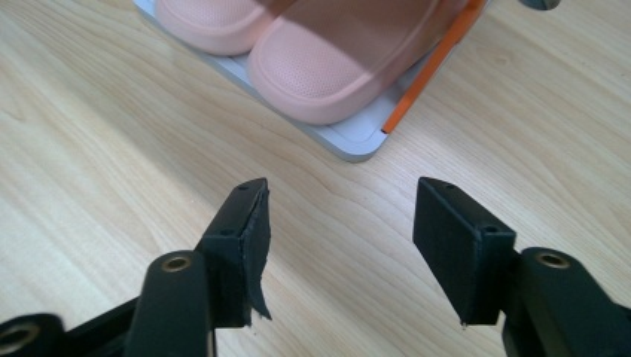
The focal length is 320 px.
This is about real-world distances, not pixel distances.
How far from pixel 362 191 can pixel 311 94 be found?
0.077m

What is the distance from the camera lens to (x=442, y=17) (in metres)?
0.234

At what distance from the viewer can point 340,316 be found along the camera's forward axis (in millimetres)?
206

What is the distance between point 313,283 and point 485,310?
0.485ft

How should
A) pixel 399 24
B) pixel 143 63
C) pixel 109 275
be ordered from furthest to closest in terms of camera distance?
pixel 143 63
pixel 399 24
pixel 109 275

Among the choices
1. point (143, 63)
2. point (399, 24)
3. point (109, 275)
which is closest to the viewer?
point (109, 275)

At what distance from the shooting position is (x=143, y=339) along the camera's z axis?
0.049 meters

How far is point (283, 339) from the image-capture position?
0.655ft

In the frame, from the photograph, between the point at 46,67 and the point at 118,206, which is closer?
the point at 118,206

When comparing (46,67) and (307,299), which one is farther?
(46,67)

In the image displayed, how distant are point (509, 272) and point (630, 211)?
0.858 ft

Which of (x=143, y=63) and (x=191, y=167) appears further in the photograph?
(x=143, y=63)

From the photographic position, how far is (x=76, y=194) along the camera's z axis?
8.58 inches

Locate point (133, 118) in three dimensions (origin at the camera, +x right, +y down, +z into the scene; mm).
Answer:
(-134, -46, 239)

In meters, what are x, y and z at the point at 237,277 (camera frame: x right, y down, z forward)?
(-0.017, 0.022, 0.072)

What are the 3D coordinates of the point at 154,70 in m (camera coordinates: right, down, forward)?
(-0.126, -0.086, 0.253)

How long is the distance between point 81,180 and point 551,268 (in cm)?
26.1

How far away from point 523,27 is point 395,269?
25.4 centimetres

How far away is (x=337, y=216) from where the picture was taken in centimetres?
22.7

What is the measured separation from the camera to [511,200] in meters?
0.240

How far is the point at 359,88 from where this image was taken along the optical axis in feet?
0.722

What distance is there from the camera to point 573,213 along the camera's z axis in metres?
0.240

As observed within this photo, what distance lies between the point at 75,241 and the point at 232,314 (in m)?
0.192
